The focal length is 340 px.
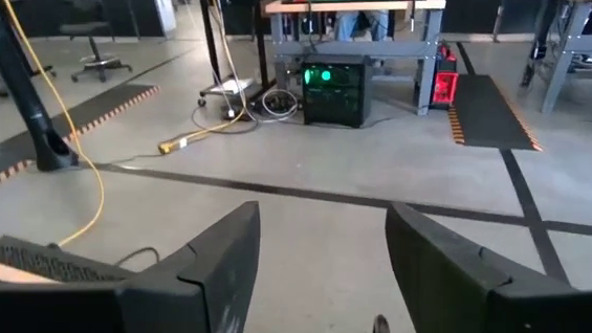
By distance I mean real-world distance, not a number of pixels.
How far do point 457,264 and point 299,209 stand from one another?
1.775 metres

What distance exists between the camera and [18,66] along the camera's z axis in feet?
6.634

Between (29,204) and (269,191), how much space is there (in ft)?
4.762

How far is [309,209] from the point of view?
182.4 centimetres

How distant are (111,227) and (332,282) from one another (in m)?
1.205

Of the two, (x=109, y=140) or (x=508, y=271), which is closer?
(x=508, y=271)

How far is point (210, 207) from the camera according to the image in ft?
6.215

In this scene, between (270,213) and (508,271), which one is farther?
(270,213)

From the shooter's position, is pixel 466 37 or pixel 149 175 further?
pixel 466 37

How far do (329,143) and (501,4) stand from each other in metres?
3.744

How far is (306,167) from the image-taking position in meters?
2.177

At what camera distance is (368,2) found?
7.468 ft

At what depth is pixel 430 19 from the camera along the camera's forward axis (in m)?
2.352

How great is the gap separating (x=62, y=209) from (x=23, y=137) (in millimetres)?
1266

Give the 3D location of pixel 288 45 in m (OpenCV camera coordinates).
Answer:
(-0.059, -0.976, 2.712)

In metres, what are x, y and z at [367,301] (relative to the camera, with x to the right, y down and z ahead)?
(0.278, 0.525, 1.334)

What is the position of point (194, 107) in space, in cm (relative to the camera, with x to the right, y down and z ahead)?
(-94.0, -54.9, 311.9)

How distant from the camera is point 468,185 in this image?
1.910 meters

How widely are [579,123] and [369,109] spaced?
1.499m

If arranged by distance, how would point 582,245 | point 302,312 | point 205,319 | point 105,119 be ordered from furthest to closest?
point 105,119
point 582,245
point 302,312
point 205,319

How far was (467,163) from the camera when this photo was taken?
2.092 m

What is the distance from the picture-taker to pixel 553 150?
2.153 m

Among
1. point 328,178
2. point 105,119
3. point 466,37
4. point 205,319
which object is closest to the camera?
point 205,319
